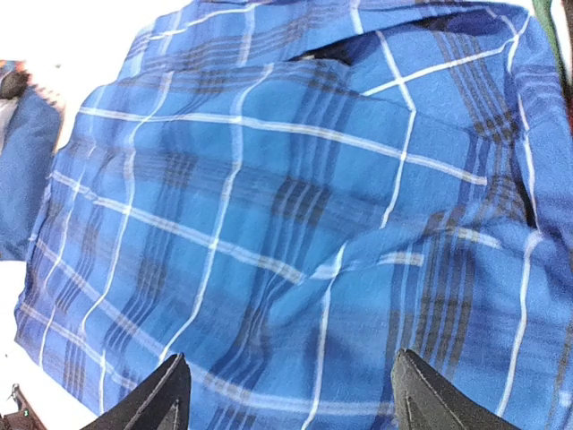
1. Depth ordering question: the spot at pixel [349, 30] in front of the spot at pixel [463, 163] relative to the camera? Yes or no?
No.
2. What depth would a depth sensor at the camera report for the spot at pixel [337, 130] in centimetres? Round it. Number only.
22
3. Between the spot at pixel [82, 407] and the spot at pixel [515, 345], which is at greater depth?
spot at pixel [82, 407]
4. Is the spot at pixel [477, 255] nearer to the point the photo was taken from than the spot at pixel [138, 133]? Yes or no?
Yes.
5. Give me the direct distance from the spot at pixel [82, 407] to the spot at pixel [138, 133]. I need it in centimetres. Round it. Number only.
40
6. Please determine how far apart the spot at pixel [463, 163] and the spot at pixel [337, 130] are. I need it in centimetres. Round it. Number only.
9
